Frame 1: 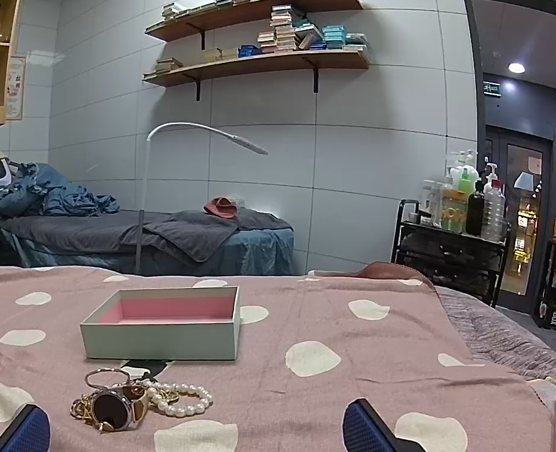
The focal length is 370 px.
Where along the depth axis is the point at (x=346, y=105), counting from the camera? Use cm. 160
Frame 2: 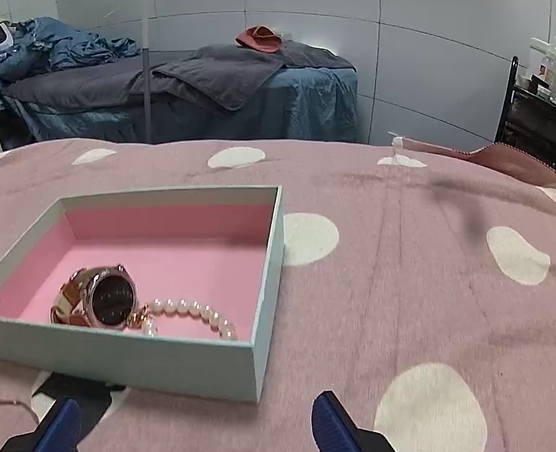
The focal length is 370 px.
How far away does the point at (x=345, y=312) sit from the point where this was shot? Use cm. 23
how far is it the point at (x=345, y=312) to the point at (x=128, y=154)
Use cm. 36
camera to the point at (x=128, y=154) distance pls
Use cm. 46
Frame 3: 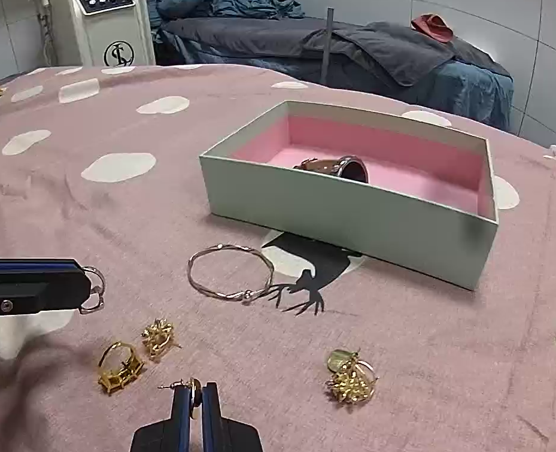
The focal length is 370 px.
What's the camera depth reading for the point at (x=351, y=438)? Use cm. 13
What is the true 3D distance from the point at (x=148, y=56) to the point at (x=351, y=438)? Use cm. 165
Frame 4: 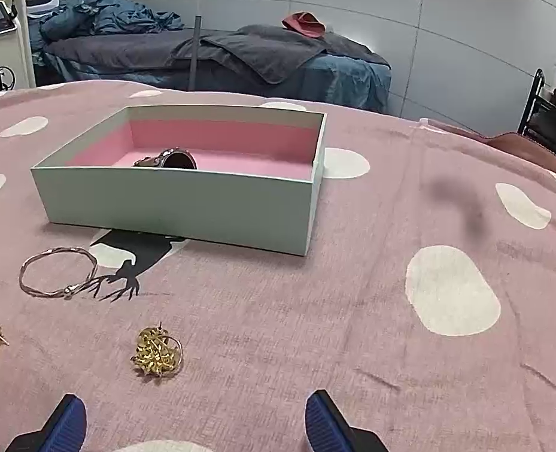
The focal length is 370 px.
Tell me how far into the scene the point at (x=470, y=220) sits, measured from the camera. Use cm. 27
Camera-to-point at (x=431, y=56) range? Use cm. 120
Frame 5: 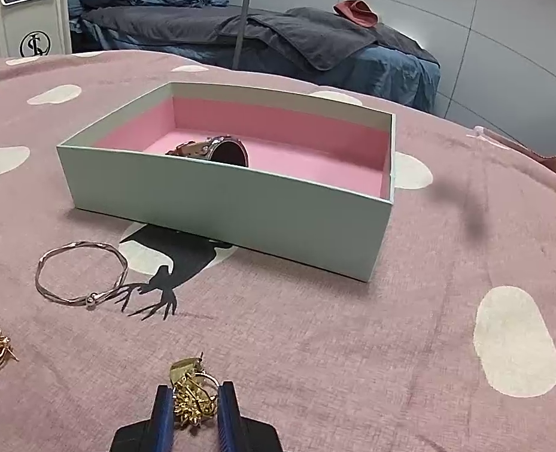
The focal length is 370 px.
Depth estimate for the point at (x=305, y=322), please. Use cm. 16
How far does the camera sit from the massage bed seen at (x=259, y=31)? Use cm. 85
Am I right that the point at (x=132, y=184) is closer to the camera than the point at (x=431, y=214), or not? Yes
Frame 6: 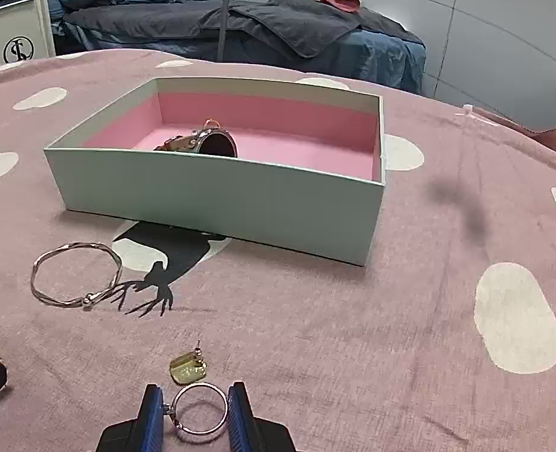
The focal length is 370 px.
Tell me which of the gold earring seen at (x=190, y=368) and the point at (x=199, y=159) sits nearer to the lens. gold earring seen at (x=190, y=368)
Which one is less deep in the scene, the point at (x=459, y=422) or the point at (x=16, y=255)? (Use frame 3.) point at (x=459, y=422)
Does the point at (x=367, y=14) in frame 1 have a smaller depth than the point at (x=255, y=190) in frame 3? No
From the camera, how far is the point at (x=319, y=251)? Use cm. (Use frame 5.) 19
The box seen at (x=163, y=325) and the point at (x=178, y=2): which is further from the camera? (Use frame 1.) point at (x=178, y=2)
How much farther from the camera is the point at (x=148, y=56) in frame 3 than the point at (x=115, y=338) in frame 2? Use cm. 127
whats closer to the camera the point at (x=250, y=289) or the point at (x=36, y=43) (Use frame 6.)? point at (x=250, y=289)
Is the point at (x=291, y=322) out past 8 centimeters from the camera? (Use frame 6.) Yes
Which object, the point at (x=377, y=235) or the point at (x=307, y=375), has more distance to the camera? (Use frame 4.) point at (x=377, y=235)
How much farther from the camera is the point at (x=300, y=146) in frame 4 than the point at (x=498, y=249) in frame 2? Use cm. 6
